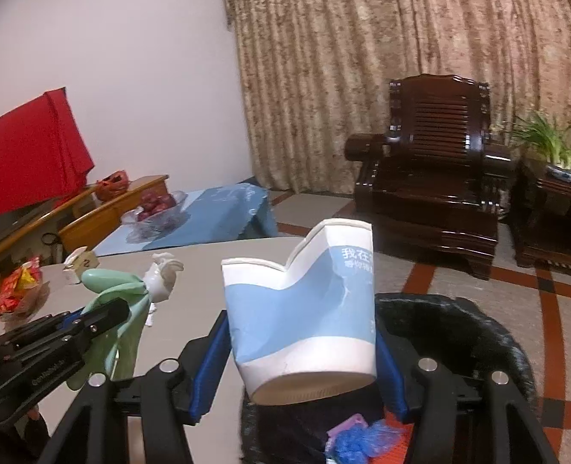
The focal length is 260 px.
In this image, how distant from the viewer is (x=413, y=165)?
1.547m

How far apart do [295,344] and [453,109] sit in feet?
5.945

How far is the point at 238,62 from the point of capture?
7.702 ft

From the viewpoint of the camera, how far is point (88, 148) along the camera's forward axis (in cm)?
138.8

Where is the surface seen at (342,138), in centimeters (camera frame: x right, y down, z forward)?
(47.8, -80.3, 210.9)

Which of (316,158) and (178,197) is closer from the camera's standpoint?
(178,197)

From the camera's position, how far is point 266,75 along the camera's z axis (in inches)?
87.25

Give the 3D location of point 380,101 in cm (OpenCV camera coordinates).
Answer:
(71.1, -100.4, 173.2)

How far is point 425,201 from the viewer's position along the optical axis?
1092 mm

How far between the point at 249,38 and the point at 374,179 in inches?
82.54

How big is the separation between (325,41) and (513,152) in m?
1.664

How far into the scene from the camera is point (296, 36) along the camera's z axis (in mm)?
1856

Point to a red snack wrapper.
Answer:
(20,288)

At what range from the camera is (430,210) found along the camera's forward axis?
1092 millimetres

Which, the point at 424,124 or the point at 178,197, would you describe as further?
the point at 424,124

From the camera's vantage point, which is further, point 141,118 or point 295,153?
point 295,153

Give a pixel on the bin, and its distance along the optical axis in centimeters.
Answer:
(494, 331), 23.8 centimeters

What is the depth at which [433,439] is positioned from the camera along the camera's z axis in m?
0.039

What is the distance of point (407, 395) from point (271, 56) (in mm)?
2668
